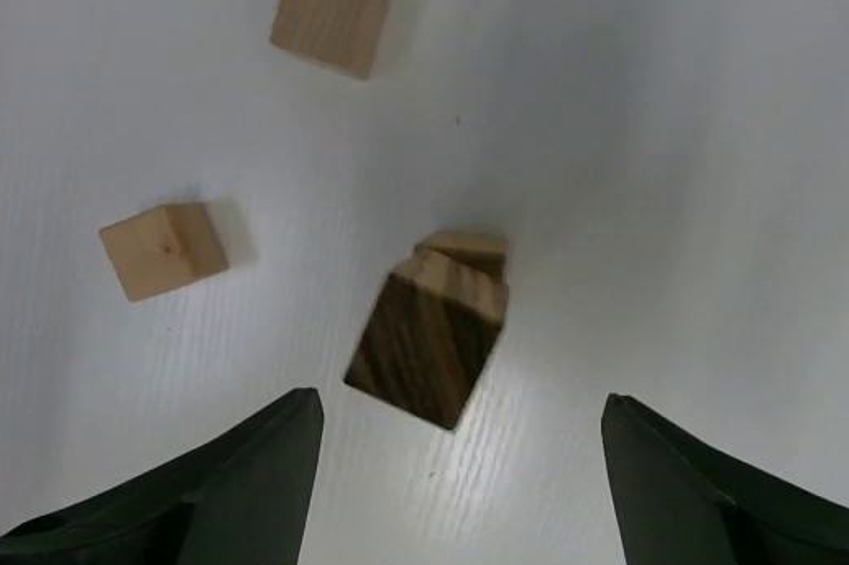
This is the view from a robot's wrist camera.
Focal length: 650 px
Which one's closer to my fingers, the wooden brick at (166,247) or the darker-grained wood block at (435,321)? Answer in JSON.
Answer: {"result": "darker-grained wood block"}
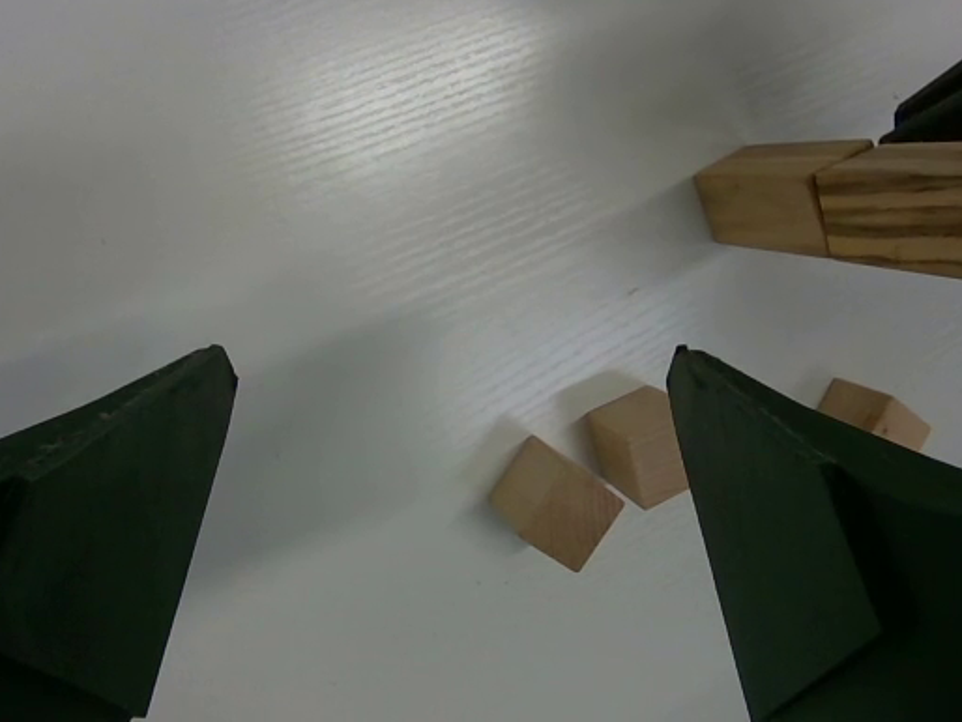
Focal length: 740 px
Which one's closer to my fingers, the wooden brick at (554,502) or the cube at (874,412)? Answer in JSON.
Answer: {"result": "wooden brick"}
